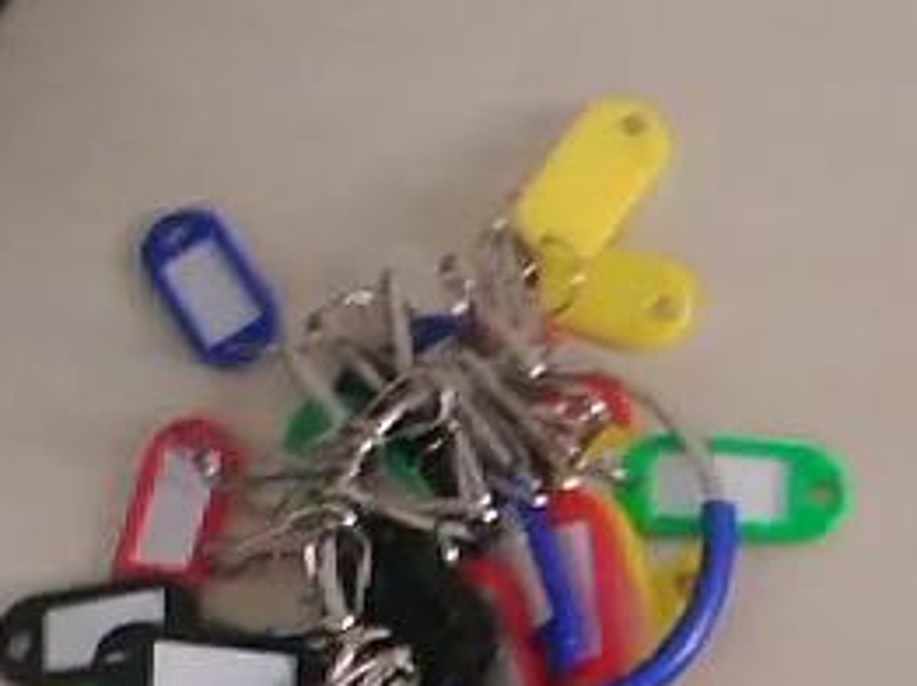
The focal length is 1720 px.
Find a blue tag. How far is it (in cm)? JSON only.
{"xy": [225, 309], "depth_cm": 40.1}
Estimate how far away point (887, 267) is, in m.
0.378
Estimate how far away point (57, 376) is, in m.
0.404
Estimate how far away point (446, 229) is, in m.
0.401
